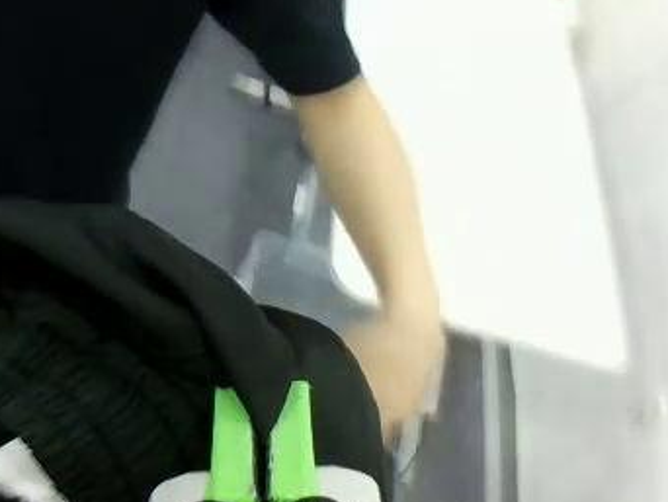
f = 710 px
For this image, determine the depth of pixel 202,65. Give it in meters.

About 2.204 m from the camera.

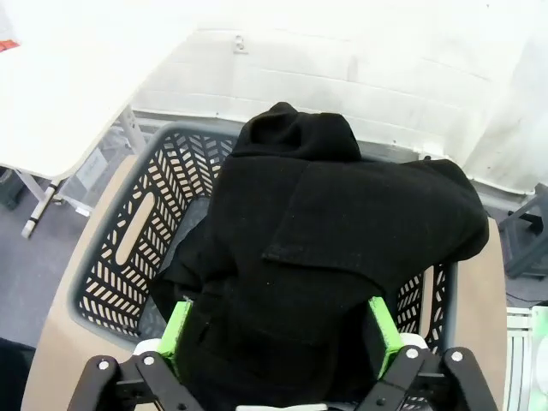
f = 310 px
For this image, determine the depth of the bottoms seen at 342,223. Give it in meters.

About 0.166 m from the camera.

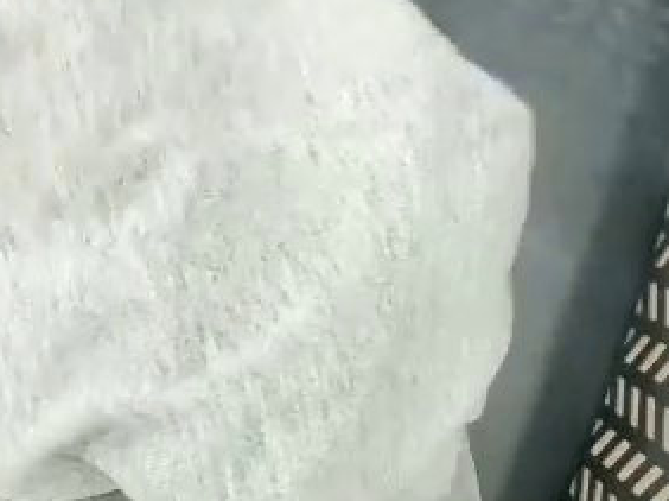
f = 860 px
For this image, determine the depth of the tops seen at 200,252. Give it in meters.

About 0.125 m from the camera.

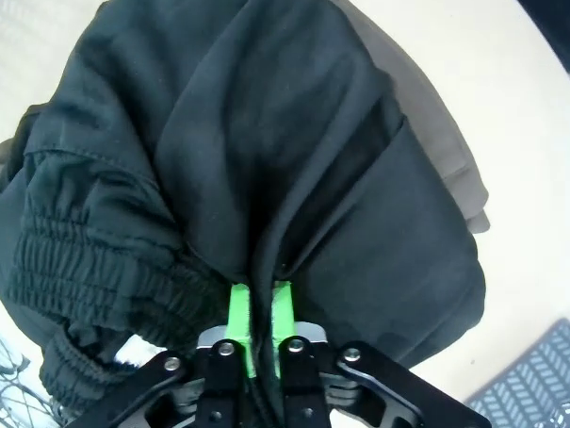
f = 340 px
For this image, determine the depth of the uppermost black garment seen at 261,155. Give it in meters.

About 0.136 m from the camera.

